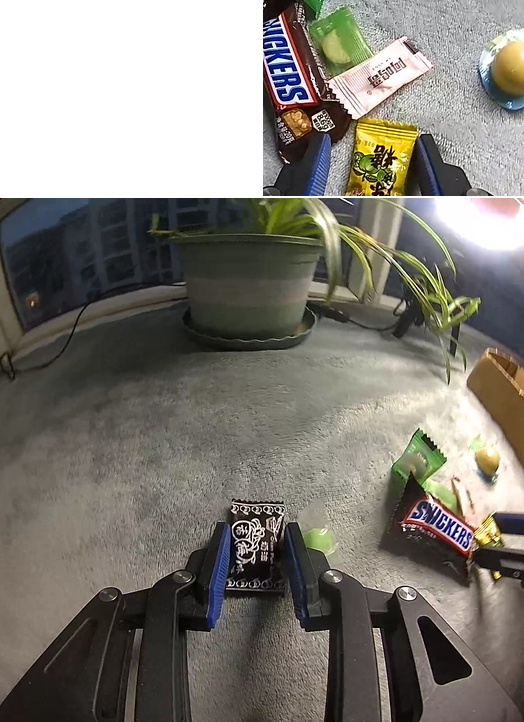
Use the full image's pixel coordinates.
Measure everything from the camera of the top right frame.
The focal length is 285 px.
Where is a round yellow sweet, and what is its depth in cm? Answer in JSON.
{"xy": [516, 62], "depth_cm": 11.9}
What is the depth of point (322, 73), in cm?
13.1
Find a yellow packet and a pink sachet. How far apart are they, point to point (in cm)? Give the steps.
Yellow packet: at (376, 179), depth ~ 11.4 cm
Pink sachet: at (381, 74), depth ~ 13.2 cm
Offset across the image ~ 4.4 cm
Depth offset = 13.2 - 11.4 = 1.8 cm
Total distance = sqrt(offset across the image**2 + depth offset**2) = sqrt(4.4**2 + 1.8**2) = 4.8 cm
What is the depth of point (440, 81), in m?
0.137
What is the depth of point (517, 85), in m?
0.120
